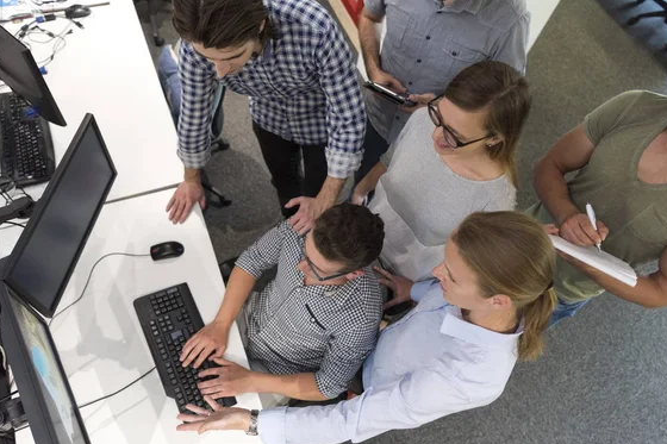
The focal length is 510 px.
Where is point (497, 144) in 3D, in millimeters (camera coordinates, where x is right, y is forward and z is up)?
(443, 1372, 209)

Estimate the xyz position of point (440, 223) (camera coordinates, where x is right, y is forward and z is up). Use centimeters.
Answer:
(32, 152, 0)

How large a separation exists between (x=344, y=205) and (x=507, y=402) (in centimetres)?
152

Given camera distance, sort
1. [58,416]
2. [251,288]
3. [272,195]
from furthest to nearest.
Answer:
[272,195], [251,288], [58,416]

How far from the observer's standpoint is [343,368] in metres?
1.50

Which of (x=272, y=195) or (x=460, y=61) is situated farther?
(x=272, y=195)

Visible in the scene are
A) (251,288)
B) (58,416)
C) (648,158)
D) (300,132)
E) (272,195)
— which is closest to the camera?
(58,416)

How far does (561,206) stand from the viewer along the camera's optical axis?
5.16ft

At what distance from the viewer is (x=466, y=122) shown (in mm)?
1339

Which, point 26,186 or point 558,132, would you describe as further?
point 558,132

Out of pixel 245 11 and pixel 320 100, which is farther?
pixel 320 100

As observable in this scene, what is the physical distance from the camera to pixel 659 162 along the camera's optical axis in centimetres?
134

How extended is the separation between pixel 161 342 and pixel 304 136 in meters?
0.94

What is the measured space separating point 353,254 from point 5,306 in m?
0.83

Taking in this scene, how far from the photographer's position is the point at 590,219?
1.43m

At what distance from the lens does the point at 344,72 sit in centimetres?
156

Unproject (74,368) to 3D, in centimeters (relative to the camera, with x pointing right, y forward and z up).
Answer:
(-76, 148, -43)

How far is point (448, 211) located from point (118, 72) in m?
1.54

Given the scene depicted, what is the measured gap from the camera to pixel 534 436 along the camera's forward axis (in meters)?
2.29

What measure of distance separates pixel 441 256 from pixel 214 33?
3.06 ft

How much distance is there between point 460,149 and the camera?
139 cm

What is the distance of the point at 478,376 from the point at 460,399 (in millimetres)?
74

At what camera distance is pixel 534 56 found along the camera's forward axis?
368 centimetres
